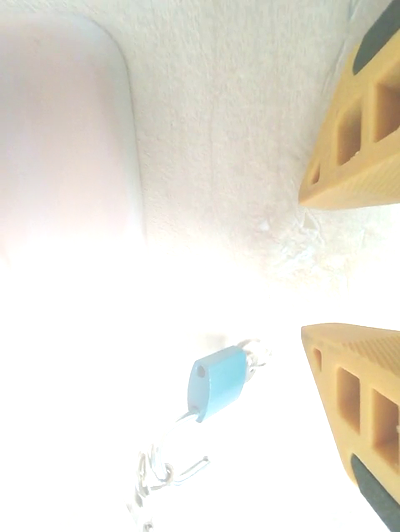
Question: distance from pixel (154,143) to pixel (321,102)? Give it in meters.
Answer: 0.046 m

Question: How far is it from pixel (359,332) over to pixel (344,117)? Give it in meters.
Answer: 0.053 m

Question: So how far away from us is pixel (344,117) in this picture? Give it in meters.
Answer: 0.070 m

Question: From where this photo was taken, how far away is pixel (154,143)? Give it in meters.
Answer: 0.093 m

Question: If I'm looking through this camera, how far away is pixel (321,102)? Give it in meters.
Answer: 0.084 m

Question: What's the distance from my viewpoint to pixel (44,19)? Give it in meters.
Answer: 0.076 m

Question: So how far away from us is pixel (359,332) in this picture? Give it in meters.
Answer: 0.085 m

